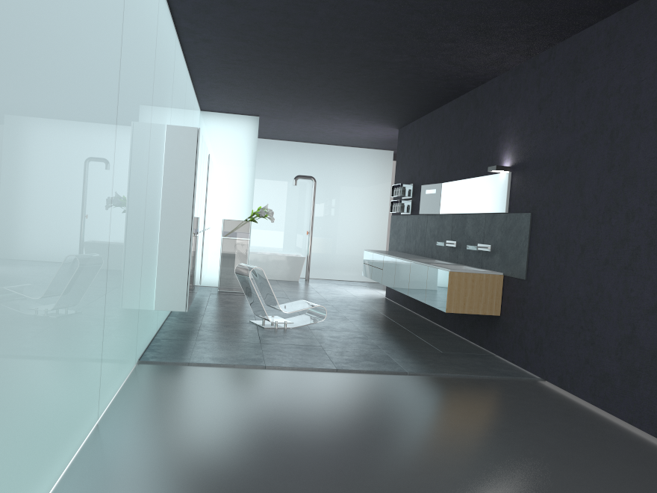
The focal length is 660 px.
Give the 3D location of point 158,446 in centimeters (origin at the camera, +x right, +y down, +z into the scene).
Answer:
(-113, 133, 439)

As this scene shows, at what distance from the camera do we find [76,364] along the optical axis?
396 cm

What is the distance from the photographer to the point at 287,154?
60.2 ft

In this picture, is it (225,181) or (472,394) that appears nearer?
(472,394)

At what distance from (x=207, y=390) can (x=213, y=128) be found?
9.31 metres

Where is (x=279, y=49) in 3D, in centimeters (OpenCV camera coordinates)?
(-64, -259, 874)

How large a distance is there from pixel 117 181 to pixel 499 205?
5.47 m

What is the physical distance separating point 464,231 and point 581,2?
4405 millimetres

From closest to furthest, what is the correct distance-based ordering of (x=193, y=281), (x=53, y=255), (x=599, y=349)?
(x=53, y=255) < (x=599, y=349) < (x=193, y=281)

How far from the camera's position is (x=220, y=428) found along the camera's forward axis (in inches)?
191

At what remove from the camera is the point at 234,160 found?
47.1ft

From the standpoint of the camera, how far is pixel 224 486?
3.81m

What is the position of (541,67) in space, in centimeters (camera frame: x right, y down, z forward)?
(255, -214, 793)

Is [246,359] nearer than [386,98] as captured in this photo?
Yes

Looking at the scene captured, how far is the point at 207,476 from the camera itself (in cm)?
394

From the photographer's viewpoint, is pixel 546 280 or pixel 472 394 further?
pixel 546 280

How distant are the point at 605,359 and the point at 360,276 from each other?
1273 cm

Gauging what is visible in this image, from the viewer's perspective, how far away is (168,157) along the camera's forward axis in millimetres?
7877

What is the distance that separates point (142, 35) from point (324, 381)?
3.61 m

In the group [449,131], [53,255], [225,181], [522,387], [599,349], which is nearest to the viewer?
[53,255]

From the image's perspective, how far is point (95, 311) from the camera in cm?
441

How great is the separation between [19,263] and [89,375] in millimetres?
1824

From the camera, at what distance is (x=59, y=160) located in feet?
10.7
